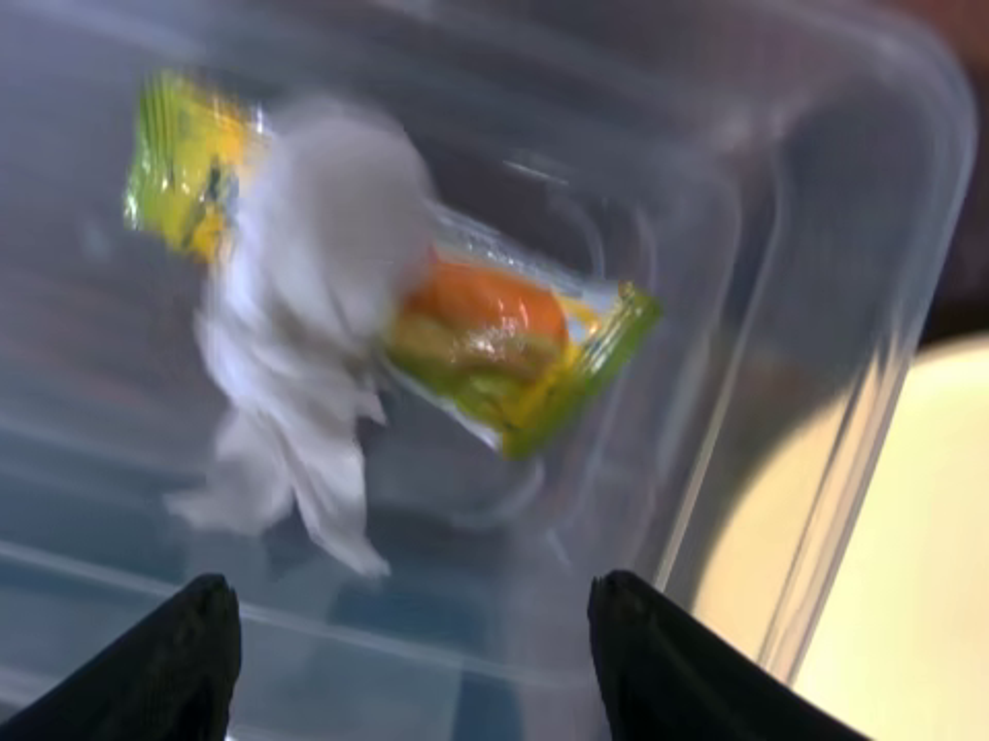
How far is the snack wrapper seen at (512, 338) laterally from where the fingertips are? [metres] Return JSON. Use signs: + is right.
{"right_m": 0.026}
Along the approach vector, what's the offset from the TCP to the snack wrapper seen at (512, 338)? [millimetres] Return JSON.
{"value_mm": 80}
